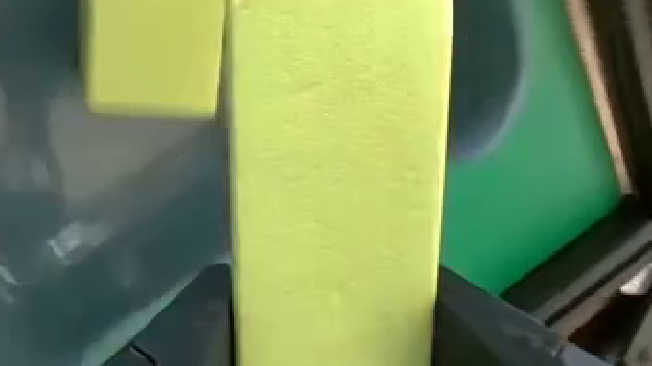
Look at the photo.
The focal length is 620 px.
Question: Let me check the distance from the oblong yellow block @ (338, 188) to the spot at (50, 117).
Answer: Roughly 10.9cm.

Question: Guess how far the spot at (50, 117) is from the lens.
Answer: Roughly 16.1cm.

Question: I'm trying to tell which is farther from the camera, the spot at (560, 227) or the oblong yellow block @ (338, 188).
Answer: The spot at (560, 227).

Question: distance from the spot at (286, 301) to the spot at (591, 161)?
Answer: Roughly 19.8cm.

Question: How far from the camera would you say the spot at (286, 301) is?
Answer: Roughly 8.7cm.

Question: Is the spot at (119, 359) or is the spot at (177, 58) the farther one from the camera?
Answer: The spot at (177, 58).

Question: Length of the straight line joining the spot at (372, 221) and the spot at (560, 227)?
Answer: Roughly 19.4cm.

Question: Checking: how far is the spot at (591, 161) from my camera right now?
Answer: Roughly 25.0cm.

